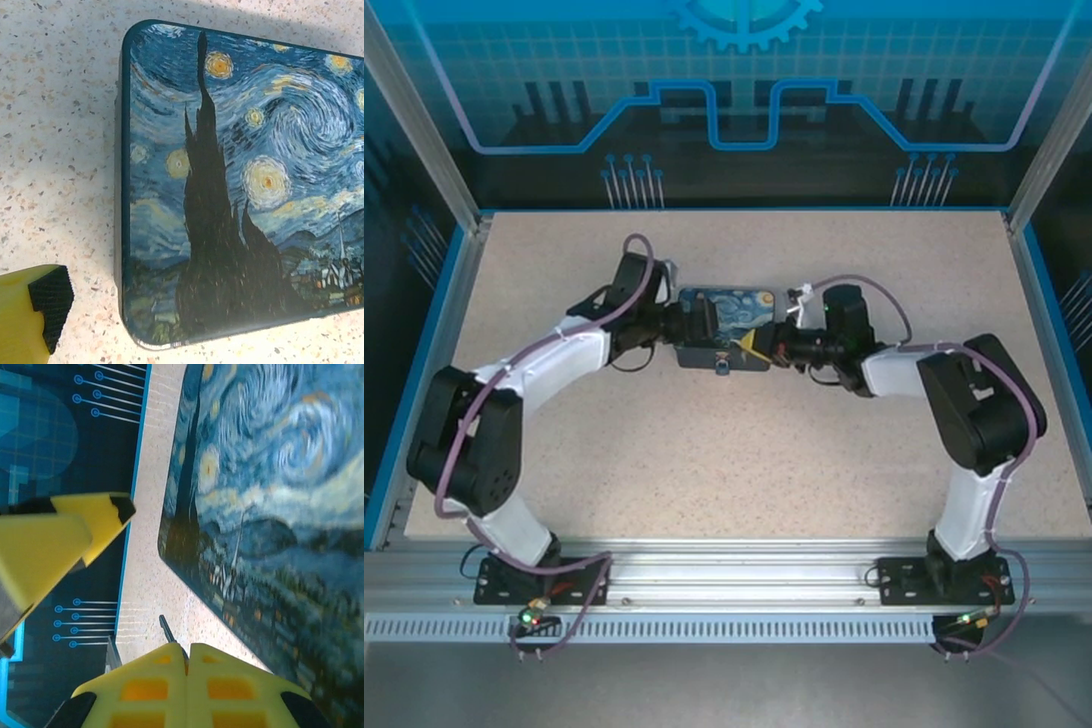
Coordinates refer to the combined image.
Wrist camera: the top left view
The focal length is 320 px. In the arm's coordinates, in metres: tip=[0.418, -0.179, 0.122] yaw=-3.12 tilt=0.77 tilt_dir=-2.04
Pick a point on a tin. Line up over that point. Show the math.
Tin: at (271, 190)
Spot straight below the gripper: (189, 268)
Error right in the picture ≈ 0.036 m
Error up in the picture ≈ 0.031 m
Picture right, in the arm's axes = (cos(yaw), sin(yaw)) = (cos(-3.12), sin(-3.12)) = (-1.000, -0.022)
Picture up, in the arm's axes = (-sin(yaw), cos(yaw)) = (0.022, -1.000)
Move = error right * picture right + error up * picture up = 0.036 * (-1.000, -0.022) + 0.031 * (0.022, -1.000) = (-0.035, -0.032) m
Goal = tip + move = (0.418, -0.179) + (-0.035, -0.032) = (0.383, -0.211) m
Length of the move = sqrt((-0.035)^2 + (-0.032)^2) = 0.047 m
Lined up already (within 0.02 m)? 0.047 >= 0.02, so no
